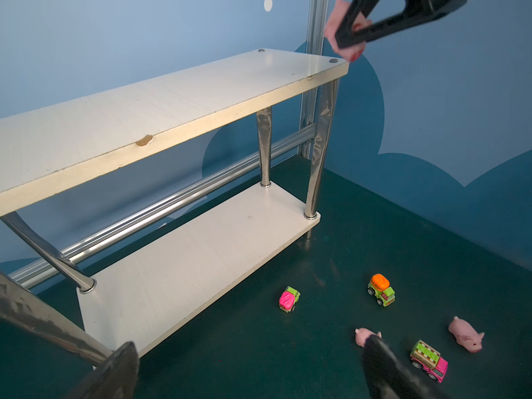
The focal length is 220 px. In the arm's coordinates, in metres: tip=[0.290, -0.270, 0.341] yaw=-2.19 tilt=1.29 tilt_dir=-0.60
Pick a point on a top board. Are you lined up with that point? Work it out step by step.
Top board: pixel (5, 162)
Spot straight below the gripper: below the image
Offset right in the image ≈ -0.190 m
Offset up in the image ≈ 0.129 m
Image right, in the arm's axes = (cos(yaw), sin(yaw)) = (cos(-2.19), sin(-2.19)) = (-0.580, -0.814)
Image up, in the arm's axes = (-sin(yaw), cos(yaw)) = (0.814, -0.580)
Move = offset right × image right + offset up × image up = -0.190 × (-0.580, -0.814) + 0.129 × (0.814, -0.580) = (0.215, 0.080) m
Target = tip + move = (0.290, -0.270) + (0.215, 0.080) = (0.505, -0.190) m
Length of the move = √(0.215² + 0.080²) = 0.229 m
Lined up (within 0.02 m)? 0.229 ≥ 0.02, so no
